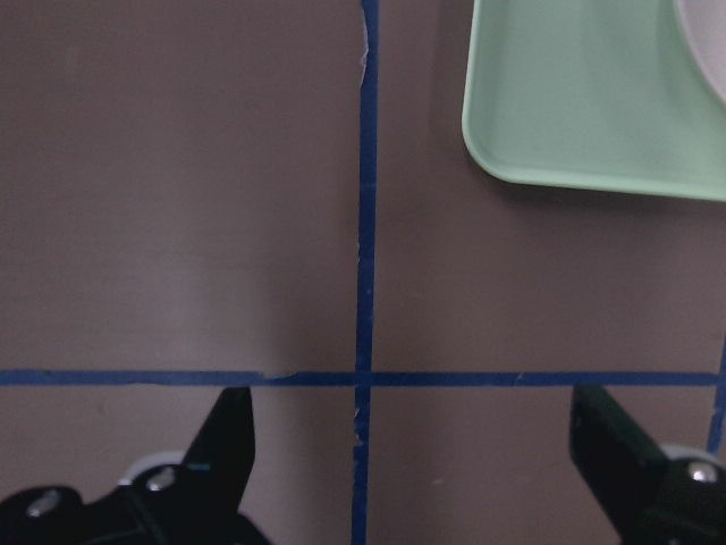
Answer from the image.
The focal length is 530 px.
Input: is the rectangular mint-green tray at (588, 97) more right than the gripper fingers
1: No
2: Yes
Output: 2
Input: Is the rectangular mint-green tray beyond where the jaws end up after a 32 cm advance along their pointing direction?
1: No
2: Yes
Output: 1
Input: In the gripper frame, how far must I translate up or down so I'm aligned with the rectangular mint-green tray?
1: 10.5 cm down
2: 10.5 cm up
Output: 2
